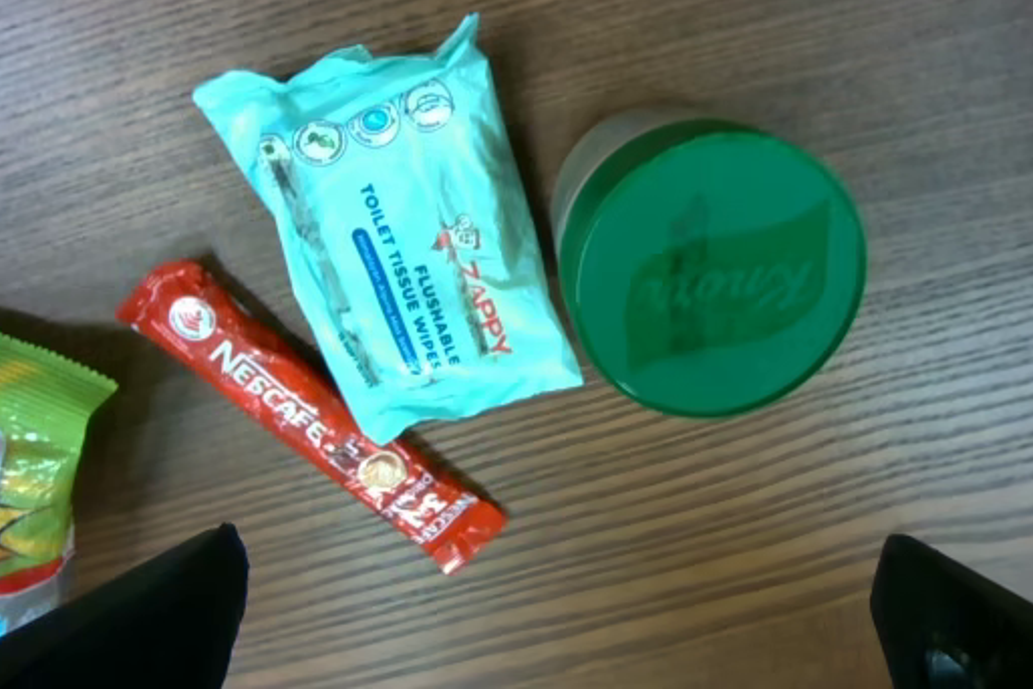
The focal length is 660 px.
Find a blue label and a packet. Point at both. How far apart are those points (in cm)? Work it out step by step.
Blue label: pixel (371, 258), depth ≈ 19.5 cm
Packet: pixel (367, 144), depth ≈ 18.0 cm
Difference across the image ≈ 3.0 cm
Depth difference = 19.5 − 18.0 = 1.5 cm
Total distance = √(difference across the image² + depth difference²) = √(3.0² + 1.5²) = 3.4 cm
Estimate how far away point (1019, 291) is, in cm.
24.0
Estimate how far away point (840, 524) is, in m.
0.275
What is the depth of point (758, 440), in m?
0.256
